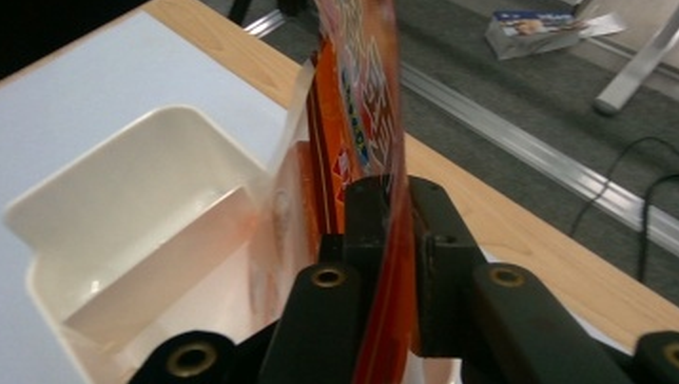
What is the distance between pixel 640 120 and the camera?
114.7 cm

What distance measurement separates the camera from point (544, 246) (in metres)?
0.320

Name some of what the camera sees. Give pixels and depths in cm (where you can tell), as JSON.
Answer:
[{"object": "blister pack", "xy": [362, 75]}, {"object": "bin", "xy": [134, 236], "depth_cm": 30.5}]

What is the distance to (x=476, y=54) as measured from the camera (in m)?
1.329

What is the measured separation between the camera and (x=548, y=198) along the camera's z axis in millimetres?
1041

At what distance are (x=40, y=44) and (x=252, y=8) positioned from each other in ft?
2.340

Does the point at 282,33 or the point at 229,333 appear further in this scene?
the point at 282,33

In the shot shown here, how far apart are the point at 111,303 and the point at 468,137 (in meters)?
1.065

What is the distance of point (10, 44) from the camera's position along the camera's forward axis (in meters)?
1.014

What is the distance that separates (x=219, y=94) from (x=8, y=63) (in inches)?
37.69

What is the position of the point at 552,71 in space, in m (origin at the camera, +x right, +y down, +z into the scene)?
(0.671, -0.380, 1.267)

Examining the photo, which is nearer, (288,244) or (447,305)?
(447,305)

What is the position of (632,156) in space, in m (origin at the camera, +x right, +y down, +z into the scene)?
(0.796, -0.096, 1.086)

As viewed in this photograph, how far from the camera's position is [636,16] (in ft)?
4.465

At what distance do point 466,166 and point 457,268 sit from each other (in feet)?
3.561

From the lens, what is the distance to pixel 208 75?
0.420 metres

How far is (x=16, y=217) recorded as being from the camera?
9.37 inches

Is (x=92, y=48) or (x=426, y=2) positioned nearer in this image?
(x=92, y=48)
